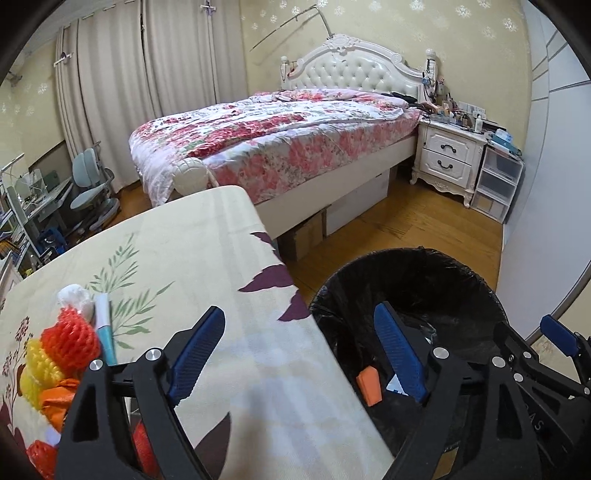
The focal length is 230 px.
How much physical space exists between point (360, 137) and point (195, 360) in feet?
3.507

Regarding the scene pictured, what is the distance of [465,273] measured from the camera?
0.259 m

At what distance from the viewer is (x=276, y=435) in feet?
0.334

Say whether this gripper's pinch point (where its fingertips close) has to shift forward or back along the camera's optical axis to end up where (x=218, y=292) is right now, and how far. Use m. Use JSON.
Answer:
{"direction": "forward", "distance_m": 0.057}

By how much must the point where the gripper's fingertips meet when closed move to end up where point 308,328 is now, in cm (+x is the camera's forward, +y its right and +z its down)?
(3.2, 0.9, 2.6)

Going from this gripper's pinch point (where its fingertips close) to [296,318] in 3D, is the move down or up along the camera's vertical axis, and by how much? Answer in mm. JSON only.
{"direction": "down", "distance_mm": 19}

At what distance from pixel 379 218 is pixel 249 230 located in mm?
1215

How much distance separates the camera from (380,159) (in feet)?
3.815

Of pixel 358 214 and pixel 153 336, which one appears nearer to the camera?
pixel 153 336

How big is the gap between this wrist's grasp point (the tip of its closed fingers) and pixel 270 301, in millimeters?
55

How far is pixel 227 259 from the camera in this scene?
8.64 inches

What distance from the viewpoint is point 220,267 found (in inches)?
8.30

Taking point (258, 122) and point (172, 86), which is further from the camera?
point (172, 86)

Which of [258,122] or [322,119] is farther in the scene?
[322,119]

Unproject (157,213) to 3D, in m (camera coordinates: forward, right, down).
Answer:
(0.304, -0.218, -0.053)

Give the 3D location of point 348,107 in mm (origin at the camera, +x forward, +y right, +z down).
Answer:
(1079, 289, -792)

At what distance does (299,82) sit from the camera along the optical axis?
2208 mm

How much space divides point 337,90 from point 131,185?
2513mm

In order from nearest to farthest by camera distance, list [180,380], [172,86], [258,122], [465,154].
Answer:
[180,380] → [258,122] → [465,154] → [172,86]

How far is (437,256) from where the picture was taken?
0.285 metres

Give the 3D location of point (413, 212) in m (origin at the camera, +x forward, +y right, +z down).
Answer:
(1.343, 0.771, -0.233)

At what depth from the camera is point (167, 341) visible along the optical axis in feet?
0.489

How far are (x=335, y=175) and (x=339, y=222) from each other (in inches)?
13.78

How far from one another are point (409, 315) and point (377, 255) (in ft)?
0.424

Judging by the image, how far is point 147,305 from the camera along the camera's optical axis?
6.90 inches

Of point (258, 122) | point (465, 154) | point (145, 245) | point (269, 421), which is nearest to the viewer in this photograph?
point (269, 421)

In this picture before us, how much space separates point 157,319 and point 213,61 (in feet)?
10.663
